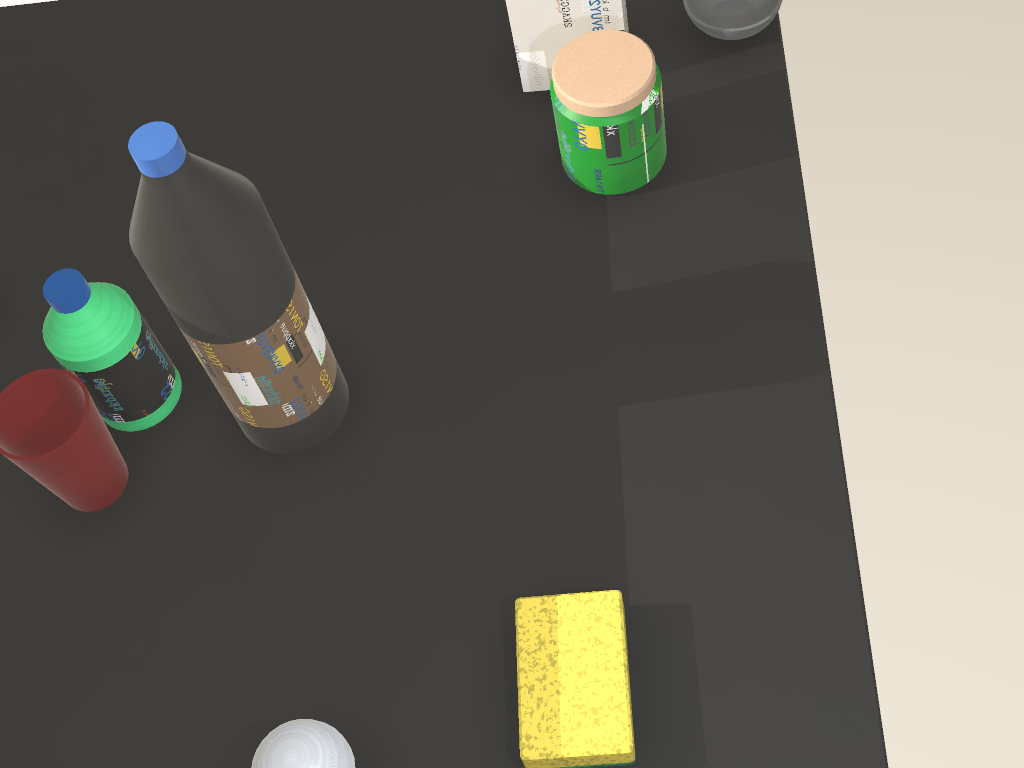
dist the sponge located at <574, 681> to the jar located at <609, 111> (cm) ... 42.9
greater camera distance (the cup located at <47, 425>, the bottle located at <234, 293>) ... cup
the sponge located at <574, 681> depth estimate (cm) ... 94.1
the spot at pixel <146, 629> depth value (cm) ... 103.8
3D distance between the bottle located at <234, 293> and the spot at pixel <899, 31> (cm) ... 157.2
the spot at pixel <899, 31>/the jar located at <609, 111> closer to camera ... jar located at <609, 111>
